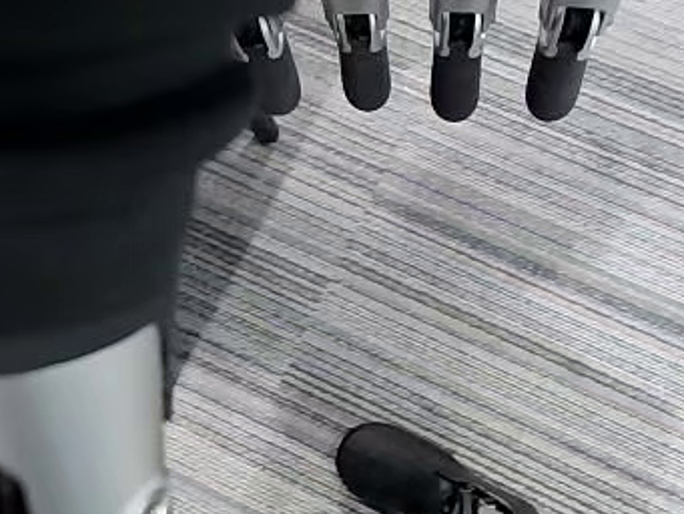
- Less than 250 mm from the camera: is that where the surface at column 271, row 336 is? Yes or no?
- no
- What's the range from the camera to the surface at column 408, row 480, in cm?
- around 54.2 cm
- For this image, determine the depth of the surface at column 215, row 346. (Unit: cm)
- around 60.8 cm
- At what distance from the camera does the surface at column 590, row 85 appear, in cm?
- around 62.0 cm
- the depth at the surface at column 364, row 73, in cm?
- around 16.9 cm
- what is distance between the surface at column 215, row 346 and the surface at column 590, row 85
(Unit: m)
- around 0.451 m
